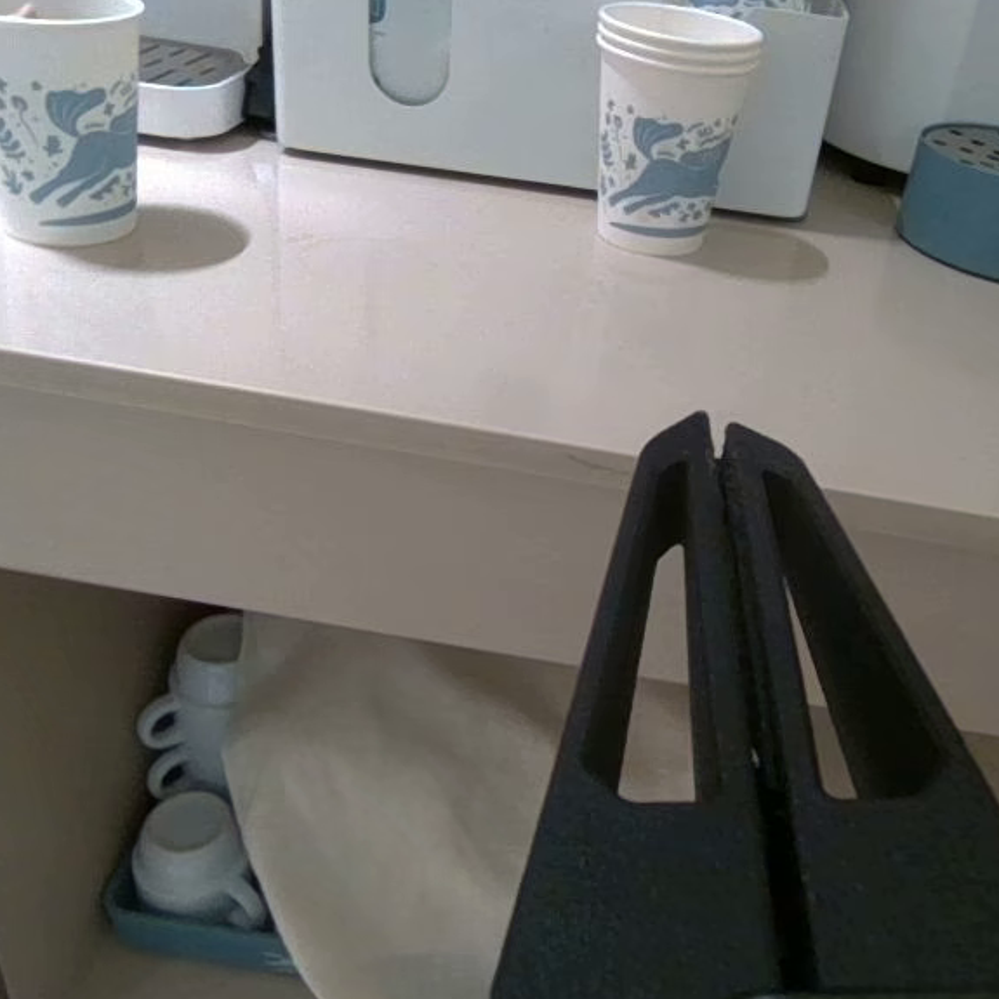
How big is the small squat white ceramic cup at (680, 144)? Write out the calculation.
Real span ≈ 10.9 cm
Opposite edges: (680, 7), (680, 254)
Span in pixels = 254 - 7 = 247 px
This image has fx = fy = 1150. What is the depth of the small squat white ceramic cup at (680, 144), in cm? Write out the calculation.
Depth = focal length · real span / span in pixels = 1150 · 10.9 / 247 = 50.7 cm
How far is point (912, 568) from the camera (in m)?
0.401
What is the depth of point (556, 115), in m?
0.569
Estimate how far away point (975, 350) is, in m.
0.499
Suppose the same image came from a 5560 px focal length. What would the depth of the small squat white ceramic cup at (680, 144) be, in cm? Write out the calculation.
Depth = focal length · real span / span in pixels = 5560 · 10.9 / 247 = 245.4 cm
